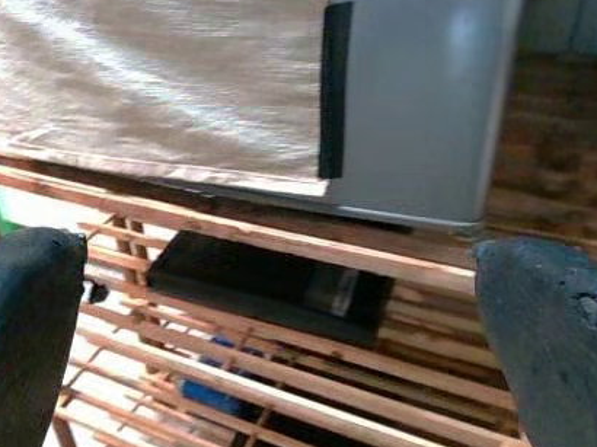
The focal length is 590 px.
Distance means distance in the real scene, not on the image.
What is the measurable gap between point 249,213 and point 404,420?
226 mm

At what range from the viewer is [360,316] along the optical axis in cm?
57.2

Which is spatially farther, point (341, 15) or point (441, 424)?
point (441, 424)

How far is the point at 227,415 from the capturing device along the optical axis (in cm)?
76.1

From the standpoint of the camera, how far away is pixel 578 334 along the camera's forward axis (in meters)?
0.077

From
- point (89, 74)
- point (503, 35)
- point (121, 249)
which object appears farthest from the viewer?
point (121, 249)

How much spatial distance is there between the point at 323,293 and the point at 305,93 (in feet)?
0.881

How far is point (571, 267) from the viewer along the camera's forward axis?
3.23 inches

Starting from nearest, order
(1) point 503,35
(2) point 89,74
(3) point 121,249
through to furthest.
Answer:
(1) point 503,35 → (2) point 89,74 → (3) point 121,249

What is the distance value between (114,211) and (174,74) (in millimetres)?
148

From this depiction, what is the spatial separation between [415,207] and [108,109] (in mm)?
236

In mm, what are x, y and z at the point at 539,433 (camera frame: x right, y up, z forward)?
(33, -29, 88)

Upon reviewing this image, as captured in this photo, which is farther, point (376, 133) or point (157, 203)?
point (157, 203)

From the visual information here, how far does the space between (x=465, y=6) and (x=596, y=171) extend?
22.5 cm

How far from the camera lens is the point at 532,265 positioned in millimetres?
87

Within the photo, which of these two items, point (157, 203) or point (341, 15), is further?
point (157, 203)

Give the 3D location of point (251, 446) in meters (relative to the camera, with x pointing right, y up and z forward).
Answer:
(-0.060, -0.274, 0.740)

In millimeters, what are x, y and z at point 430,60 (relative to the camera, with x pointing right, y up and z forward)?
(75, 94, 345)

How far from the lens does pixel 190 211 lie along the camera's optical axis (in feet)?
1.510

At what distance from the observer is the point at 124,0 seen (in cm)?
37.7

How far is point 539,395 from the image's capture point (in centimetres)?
8.7

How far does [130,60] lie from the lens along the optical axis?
402 mm

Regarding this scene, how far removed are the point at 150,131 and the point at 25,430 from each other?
0.375 m
